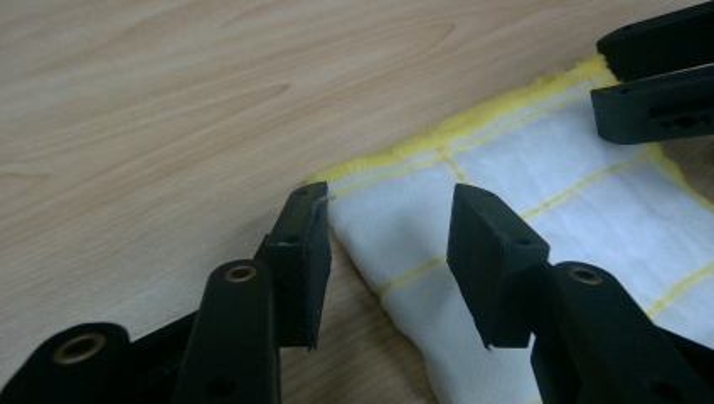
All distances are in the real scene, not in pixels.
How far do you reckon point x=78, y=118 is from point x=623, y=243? 20.1 centimeters
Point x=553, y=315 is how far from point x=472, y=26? 17.5 centimeters
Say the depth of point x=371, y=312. 11.5 centimeters
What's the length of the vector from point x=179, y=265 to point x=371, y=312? 6.2 centimeters
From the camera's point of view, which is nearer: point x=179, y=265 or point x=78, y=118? point x=179, y=265
